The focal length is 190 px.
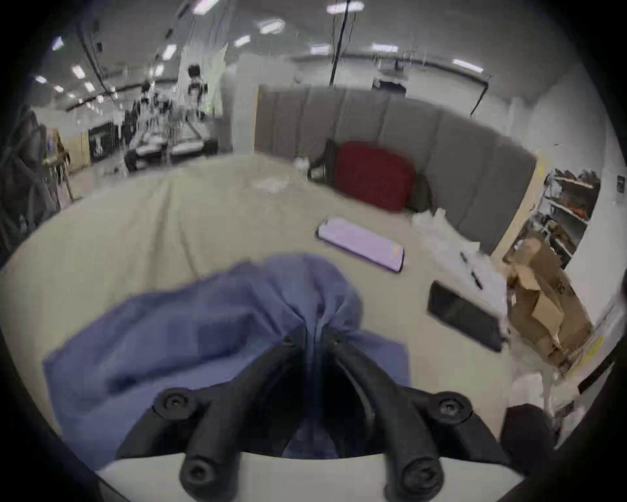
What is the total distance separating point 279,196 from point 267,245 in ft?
0.615

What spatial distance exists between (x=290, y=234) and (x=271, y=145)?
2.159 feet

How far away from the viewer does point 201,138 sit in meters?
2.017

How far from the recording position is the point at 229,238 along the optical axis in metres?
0.263

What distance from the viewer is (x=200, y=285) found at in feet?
0.555

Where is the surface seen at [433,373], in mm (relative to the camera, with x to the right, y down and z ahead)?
(127, 131, 144)

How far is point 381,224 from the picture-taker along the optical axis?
15.29 inches

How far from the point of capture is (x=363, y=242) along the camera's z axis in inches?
12.00

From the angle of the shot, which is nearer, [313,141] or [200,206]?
[200,206]

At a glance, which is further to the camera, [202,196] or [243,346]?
[202,196]

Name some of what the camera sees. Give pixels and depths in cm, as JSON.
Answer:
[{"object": "phone", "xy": [361, 242], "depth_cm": 30.3}, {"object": "shirt", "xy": [204, 319], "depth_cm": 13.1}]

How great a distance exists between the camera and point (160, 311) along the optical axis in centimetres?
13.0

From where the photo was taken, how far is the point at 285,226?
31.5cm

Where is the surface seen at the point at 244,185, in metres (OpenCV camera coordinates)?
(-0.179, -0.171, 0.438)

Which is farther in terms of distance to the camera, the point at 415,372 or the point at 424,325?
the point at 424,325

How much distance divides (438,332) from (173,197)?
557 millimetres

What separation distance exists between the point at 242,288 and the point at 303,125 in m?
0.676

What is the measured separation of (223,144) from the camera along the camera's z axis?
2519 millimetres
